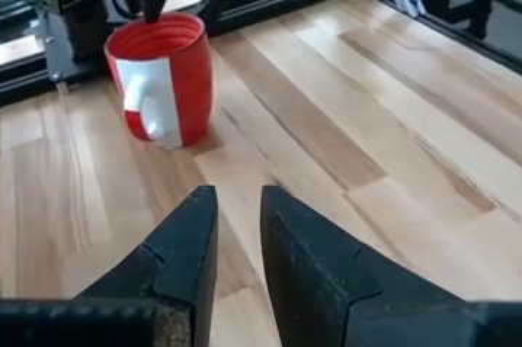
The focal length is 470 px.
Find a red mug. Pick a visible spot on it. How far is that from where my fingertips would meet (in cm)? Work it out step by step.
Where the fingertips would meet: at (244, 208), depth ≈ 11.0 cm
Red mug: at (150, 63), depth ≈ 37.4 cm
Ahead = object depth − fingertip depth = 37.4 − 11.0 = 26.4 cm
Right of the fingertips ≈ -5.0 cm
Down from the fingertips ≈ -6.9 cm
Straight-line distance = √(ahead² + right² + down²) = √(26.4² + (-5.0)² + (-6.9)²) = 27.7 cm
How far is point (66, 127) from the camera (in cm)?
50.2
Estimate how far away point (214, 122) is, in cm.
46.6
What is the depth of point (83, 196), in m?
0.41
